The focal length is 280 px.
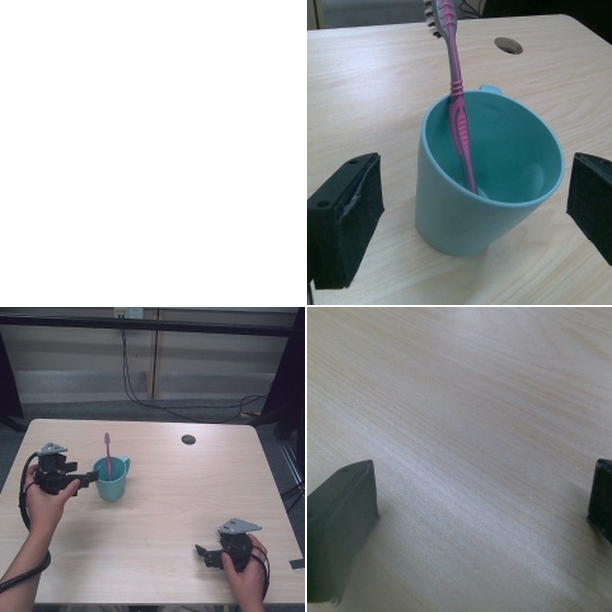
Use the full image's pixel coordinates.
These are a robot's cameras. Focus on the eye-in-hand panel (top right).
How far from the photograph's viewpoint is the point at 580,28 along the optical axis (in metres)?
0.581

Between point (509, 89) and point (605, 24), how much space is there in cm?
63.0

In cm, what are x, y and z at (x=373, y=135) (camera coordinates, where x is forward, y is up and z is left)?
(26.8, 1.7, 8.5)

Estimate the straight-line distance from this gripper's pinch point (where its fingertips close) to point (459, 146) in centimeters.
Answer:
7.2

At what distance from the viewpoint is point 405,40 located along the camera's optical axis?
1.267 feet

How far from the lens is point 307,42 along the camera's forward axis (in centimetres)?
33.0

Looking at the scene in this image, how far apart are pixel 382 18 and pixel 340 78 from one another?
5.057 ft

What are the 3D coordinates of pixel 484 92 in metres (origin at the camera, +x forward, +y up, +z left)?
(0.188, 0.041, -0.016)

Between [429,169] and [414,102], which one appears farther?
[414,102]

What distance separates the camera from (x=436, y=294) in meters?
0.195

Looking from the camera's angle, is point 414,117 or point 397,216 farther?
point 414,117

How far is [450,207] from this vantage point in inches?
5.92

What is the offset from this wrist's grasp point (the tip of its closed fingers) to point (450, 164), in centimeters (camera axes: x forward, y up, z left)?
(11.4, -0.2, 1.3)

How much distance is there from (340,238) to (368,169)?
24 millimetres

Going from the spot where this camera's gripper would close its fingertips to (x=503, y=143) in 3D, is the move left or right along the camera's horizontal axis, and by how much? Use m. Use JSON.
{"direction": "right", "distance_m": 0.028}

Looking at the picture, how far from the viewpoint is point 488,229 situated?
160mm

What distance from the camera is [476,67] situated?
1.274 feet

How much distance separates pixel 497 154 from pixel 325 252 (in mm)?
167

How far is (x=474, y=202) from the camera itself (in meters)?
0.136

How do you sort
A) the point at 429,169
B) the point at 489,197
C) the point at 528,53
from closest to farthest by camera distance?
1. the point at 429,169
2. the point at 489,197
3. the point at 528,53

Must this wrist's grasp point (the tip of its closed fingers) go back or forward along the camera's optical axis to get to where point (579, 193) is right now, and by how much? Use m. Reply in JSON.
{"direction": "back", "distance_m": 0.021}

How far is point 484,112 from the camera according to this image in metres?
0.199

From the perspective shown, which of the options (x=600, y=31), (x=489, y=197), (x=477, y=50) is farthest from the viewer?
(x=600, y=31)

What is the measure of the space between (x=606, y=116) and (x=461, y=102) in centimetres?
30.3

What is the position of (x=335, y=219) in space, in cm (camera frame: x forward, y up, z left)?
(6.4, -1.6, 2.9)

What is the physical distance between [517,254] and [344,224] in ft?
0.629

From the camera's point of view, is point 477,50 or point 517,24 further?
point 517,24
